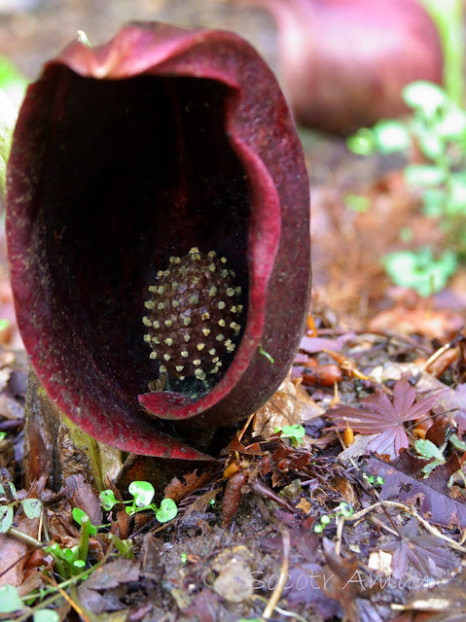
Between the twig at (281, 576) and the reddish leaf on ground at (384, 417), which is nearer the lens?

twig

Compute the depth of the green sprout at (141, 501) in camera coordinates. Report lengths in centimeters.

28.7

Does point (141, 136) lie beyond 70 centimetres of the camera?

no

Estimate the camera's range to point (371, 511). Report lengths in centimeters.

28.7

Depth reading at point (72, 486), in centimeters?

30.2

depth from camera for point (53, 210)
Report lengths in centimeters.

27.1

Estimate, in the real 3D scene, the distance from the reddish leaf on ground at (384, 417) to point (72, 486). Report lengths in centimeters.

10.5

